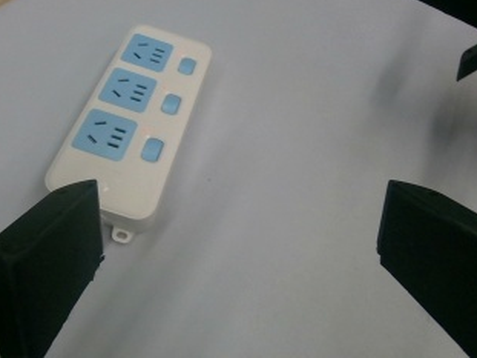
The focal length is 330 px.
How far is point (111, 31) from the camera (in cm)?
30.8
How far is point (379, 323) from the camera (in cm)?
22.9
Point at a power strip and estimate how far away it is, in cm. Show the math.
Position in the image: (118, 149)
Edges: (86, 105), (175, 150)
Size in the image = √((175 − 86)² + (150 − 105)²) = 100 px
Real size ≈ 7.0 cm
Depth = focal length × real size ÷ size in the image = 330 × 7.0 ÷ 100 = 23.1 cm
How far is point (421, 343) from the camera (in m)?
0.228
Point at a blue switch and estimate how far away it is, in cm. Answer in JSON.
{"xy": [152, 148], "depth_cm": 22.5}
